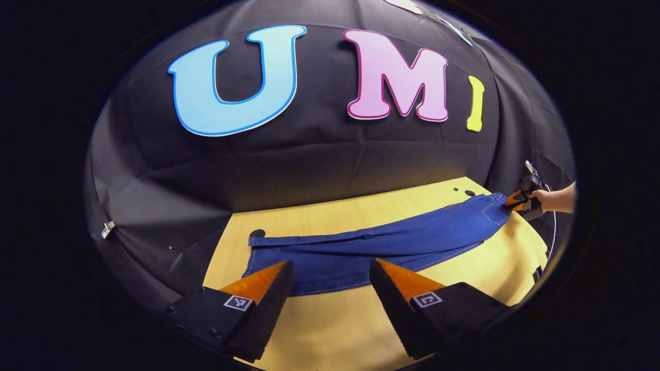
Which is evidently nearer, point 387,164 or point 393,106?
point 393,106

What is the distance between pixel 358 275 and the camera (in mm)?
309

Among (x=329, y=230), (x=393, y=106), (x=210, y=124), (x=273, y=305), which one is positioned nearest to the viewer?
(x=273, y=305)

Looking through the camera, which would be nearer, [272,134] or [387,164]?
[272,134]

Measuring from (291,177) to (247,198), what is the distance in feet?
0.56

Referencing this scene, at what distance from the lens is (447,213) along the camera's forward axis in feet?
1.43

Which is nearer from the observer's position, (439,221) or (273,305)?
(273,305)

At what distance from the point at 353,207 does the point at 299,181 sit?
0.20 metres

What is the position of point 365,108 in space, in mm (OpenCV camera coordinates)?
(85, -214, 342)

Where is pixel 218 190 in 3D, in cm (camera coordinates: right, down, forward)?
(-34.0, 0.6, 42.3)

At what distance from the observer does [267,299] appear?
7.6 centimetres

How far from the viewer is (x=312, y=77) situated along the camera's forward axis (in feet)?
0.90

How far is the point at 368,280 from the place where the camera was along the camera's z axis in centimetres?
29.4

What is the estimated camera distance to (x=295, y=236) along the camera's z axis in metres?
0.43

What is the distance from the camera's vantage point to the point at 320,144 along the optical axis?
0.39 meters

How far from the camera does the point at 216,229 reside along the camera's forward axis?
0.49 metres

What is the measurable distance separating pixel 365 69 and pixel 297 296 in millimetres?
580

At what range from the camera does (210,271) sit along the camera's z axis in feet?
1.01

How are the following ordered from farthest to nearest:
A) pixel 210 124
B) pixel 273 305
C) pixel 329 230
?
1. pixel 329 230
2. pixel 210 124
3. pixel 273 305

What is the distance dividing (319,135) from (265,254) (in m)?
0.37

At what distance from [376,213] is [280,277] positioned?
1.419ft

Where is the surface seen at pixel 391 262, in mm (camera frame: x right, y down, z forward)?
(144, 194, 330)

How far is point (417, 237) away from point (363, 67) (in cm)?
49.7
